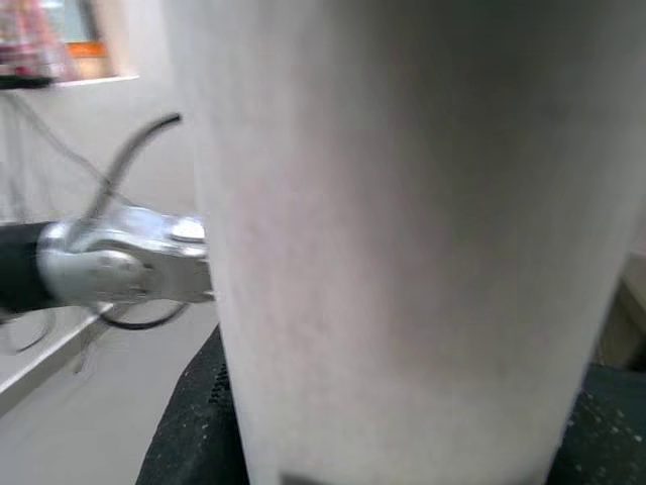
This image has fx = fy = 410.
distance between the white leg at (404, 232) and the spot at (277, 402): 3.5 centimetres
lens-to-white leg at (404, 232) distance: 5.5 centimetres
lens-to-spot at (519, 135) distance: 5.2 centimetres
